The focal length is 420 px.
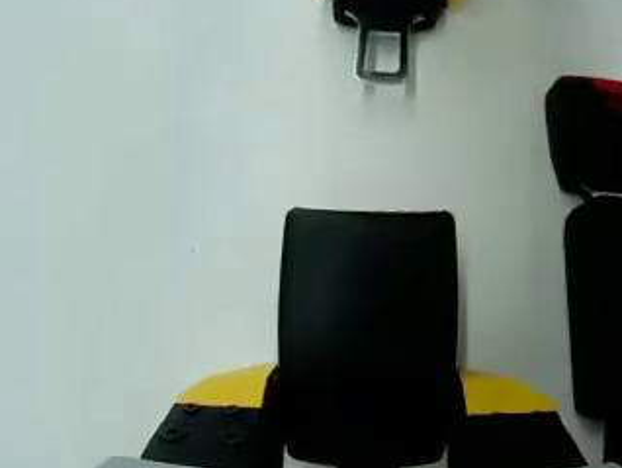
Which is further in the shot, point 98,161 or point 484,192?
point 98,161

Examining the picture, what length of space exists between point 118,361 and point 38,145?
0.120 meters

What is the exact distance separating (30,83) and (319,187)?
7.55 inches

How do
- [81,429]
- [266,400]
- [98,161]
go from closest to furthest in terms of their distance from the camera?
[266,400]
[81,429]
[98,161]

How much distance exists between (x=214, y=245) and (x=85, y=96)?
0.114 meters

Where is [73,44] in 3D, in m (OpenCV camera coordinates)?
(-0.147, -0.106, 0.201)

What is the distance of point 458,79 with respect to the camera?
164 mm

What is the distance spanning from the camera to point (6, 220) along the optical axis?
16.9 centimetres

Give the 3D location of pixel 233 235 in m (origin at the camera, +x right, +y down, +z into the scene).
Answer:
(-0.029, 0.001, 0.154)

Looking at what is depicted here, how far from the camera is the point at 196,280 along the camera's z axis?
0.150 meters

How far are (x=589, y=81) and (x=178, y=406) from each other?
0.566 feet

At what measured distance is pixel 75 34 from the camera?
0.670 feet

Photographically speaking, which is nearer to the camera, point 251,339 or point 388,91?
point 251,339

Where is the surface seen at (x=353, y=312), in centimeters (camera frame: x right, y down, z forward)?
(1.0, 2.0, 10.5)

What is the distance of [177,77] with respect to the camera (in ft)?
0.593

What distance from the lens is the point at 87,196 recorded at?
0.166m

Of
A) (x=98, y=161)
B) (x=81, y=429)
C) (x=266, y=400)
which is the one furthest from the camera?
(x=98, y=161)

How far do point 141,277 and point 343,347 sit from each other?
0.292 feet

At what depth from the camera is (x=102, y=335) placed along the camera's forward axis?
0.147m

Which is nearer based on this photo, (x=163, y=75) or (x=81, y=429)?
(x=81, y=429)

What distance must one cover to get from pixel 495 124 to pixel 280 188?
9.2cm

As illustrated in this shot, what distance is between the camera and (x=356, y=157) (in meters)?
0.158

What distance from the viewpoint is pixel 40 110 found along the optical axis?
0.188 metres
